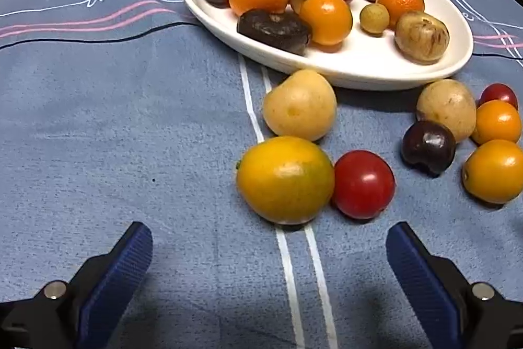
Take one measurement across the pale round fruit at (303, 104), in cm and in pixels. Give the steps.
True size ~ 3.7 cm
Endpoints: (264, 97), (336, 110)
Size in the image = sqrt((336 - 264)**2 + (110 - 97)**2) = 73 px
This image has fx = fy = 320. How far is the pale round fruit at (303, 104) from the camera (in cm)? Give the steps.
Depth = focal length * true size / size in the image = 320 * 3.7 / 73 = 16.2 cm
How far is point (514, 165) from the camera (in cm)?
14.0
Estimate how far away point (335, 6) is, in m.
0.208
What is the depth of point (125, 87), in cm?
19.0
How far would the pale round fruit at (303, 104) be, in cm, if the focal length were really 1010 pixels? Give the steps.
Depth = focal length * true size / size in the image = 1010 * 3.7 / 73 = 51.2 cm
